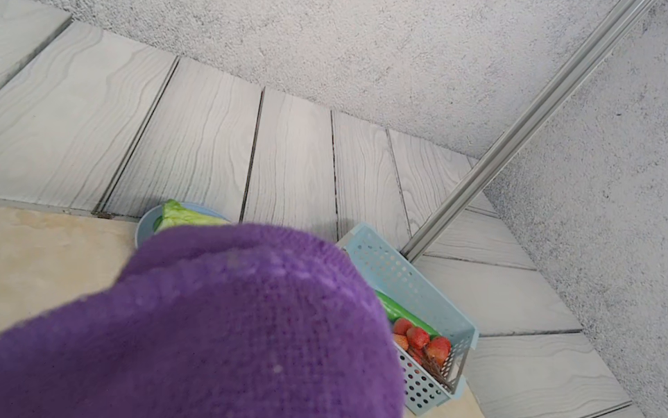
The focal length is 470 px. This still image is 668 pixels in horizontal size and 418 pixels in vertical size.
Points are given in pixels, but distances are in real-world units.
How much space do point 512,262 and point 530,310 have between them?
0.093 m

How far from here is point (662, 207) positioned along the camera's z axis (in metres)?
0.763

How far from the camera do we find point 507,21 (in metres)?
0.753

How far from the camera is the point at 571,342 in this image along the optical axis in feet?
2.738

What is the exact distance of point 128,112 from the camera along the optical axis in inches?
23.38

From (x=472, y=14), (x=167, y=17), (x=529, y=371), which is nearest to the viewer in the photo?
(x=167, y=17)

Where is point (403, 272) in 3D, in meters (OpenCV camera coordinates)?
(0.125, 0.115, 0.871)

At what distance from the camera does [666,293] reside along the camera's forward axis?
0.750 metres

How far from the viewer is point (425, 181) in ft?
3.152

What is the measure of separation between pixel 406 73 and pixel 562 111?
32.3 centimetres

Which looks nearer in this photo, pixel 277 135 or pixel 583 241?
pixel 277 135

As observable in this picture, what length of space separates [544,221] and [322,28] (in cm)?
54.0

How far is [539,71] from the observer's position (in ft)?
2.808

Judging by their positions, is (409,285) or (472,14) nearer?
(472,14)

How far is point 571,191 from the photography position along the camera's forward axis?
2.853 feet

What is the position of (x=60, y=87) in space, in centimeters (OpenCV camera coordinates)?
(-32.0, -12.9, 52.9)

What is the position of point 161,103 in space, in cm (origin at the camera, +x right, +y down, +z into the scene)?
(-22.8, -12.6, 60.9)

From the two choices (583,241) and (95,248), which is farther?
(583,241)

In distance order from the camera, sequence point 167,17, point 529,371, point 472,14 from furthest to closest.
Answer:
point 529,371 > point 472,14 > point 167,17

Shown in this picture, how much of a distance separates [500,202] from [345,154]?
13.77 inches

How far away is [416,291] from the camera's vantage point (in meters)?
0.870

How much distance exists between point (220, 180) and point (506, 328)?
1.869 feet

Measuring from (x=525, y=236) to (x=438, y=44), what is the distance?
0.399 meters
